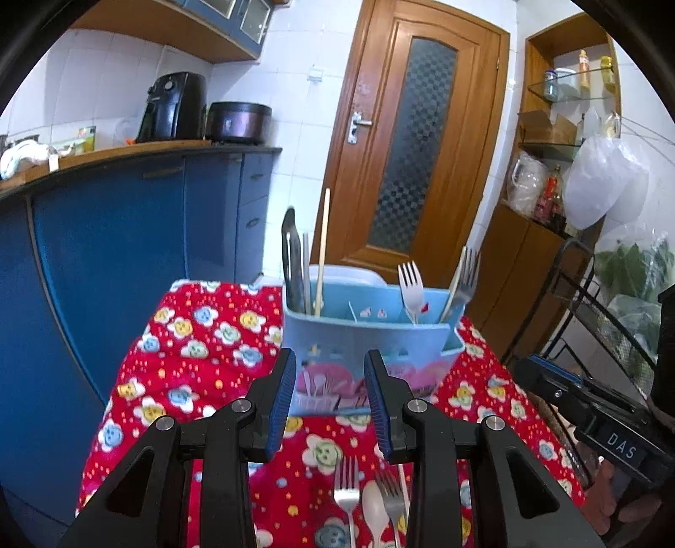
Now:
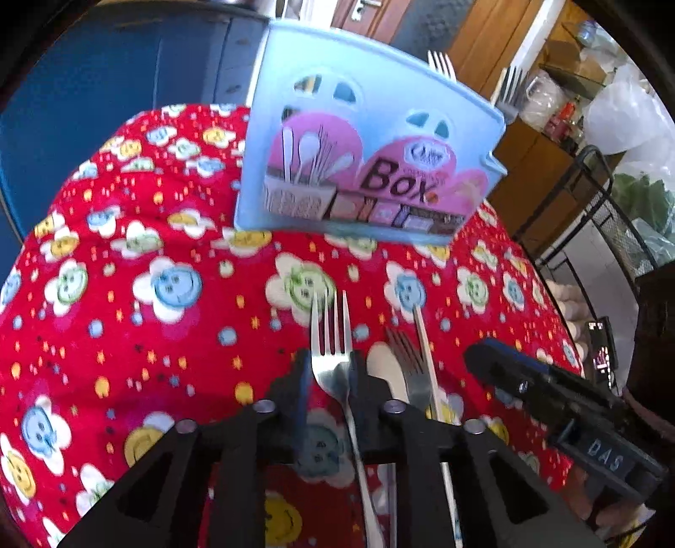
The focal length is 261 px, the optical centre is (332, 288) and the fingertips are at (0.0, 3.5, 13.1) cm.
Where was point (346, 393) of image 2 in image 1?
[349, 509]
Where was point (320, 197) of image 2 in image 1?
[331, 400]
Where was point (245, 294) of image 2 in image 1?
[290, 460]
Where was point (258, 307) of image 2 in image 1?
[298, 466]
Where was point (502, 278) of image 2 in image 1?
[476, 412]
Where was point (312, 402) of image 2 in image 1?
[331, 513]
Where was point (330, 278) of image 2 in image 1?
[339, 447]
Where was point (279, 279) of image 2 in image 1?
[309, 450]
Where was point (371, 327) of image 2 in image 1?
[366, 472]
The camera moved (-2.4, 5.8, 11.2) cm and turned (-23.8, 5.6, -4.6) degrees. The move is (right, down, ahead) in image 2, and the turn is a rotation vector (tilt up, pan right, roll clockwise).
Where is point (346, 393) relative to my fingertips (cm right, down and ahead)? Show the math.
Same point in image 1: (349, 509)
Lens distortion: large, but it mostly cancels out here
Corrected for the turn = (349, 509) rotated by (23.8, -5.6, 4.6) degrees = (312, 365)
Disparity in x = 312 - 346 = -34 px
Pixels from centre = 312 - 332 = -20 px
Depth = (focal length * move right - pixels from centre * move ahead) / disparity = (261 * (-2.4) - (-20) * 11.2) / (-34) = (-626.4 - (-224)) / (-34) = -402.4 / (-34) = 11.8 cm
Right of the camera: about 0.7 cm
Down from the camera: about 5.0 cm
Offset = (right, down, depth) - fingertips = (0.7, 5.0, 11.8) - (0.0, 3.5, 13.1) = (0.7, 1.5, -1.3) cm
Between the fingers? maybe
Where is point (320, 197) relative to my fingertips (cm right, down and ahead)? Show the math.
Same point in image 1: (331, 400)
Lens distortion: too large to triangulate
Estimated depth: about 15.0 cm
Right of the camera: about -0.7 cm
Down from the camera: about -5.5 cm
Offset = (right, down, depth) - fingertips = (-0.7, -5.5, 15.0) - (0.0, 3.5, 13.1) = (-0.7, -9.0, 1.9) cm
Between the fingers? no
